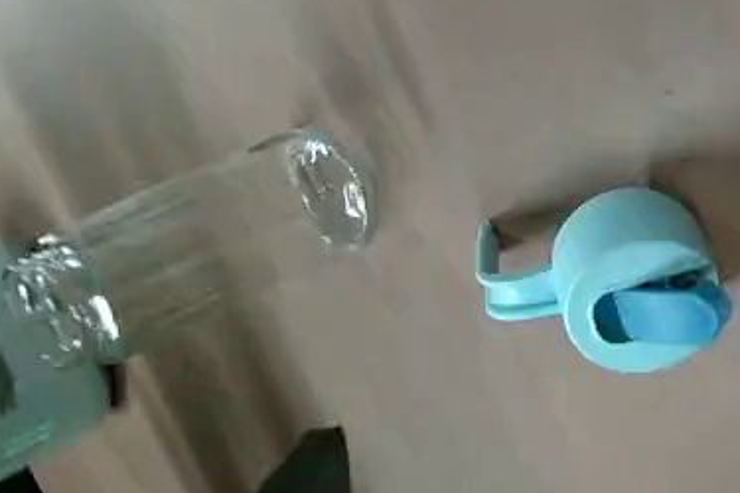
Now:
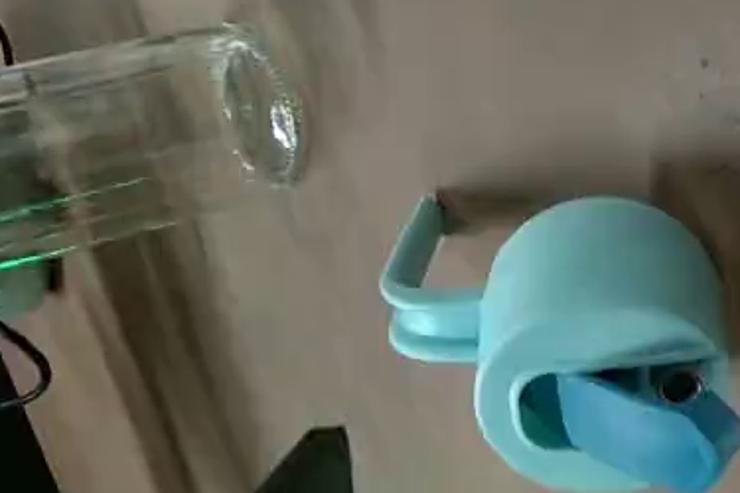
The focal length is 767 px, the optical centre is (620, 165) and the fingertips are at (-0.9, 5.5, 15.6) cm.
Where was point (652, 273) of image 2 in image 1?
[658, 223]
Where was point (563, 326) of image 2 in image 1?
[610, 265]
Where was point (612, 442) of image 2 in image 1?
[655, 326]
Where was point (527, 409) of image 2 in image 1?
[598, 323]
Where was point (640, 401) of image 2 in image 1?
[666, 293]
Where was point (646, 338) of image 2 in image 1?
[663, 261]
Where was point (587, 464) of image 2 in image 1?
[642, 347]
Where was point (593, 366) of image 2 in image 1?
[634, 283]
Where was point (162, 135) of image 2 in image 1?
[244, 231]
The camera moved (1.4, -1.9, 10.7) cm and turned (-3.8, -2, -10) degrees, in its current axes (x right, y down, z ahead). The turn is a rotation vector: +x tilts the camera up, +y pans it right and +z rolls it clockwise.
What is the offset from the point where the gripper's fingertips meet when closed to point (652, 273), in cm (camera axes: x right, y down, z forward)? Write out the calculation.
In image 1: (658, 223)
Lens distortion: small
Without the rotation = (658, 223) rotated by (3.8, 2, 10) degrees = (678, 180)
Parallax in y = 180 - 273 = -93 px
Pixels from centre = 180 - 165 = 15 px
Depth = (focal length × move down - pixels from centre × move ahead) / parallax = (767 × (-1.9) - 15 × 10.7) / (-93) = (-1457.3 - 160.5) / (-93) = -1617.8 / (-93) = 17.4 cm
Right of the camera = (x - centre x) × depth / focal length = (652 - 620) × 17.4 / 767 = 0.7 cm
Down from the camera = (y - centre y) × depth / focal length = (273 - 165) × 17.4 / 767 = 2.5 cm
Offset = (right, down, depth) - fingertips = (0.7, 2.5, 17.4) - (-0.9, 5.5, 15.6) = (1.6, -3.0, 1.8) cm
If I closed now, would that point be between the fingertips? no
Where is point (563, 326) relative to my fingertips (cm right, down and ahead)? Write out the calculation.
In image 1: (610, 265)
Lens distortion: small
Without the rotation = (610, 265) rotated by (3.8, 2, 10) degrees = (624, 213)
Parallax in y = 213 - 326 = -113 px
Pixels from centre = 213 - 165 = 48 px
Depth = (focal length × move down - pixels from centre × move ahead) / parallax = (767 × (-1.9) - 48 × 10.7) / (-113) = (-1457.3 - 513.6) / (-113) = -1970.9 / (-113) = 17.4 cm
Right of the camera = (x - centre x) × depth / focal length = (563 - 620) × 17.4 / 767 = -1.3 cm
Down from the camera = (y - centre y) × depth / focal length = (326 - 165) × 17.4 / 767 = 3.7 cm
Offset = (right, down, depth) - fingertips = (-1.3, 3.7, 17.4) - (-0.9, 5.5, 15.6) = (-0.4, -1.8, 1.8) cm
If I closed now, would that point be between the fingertips? no
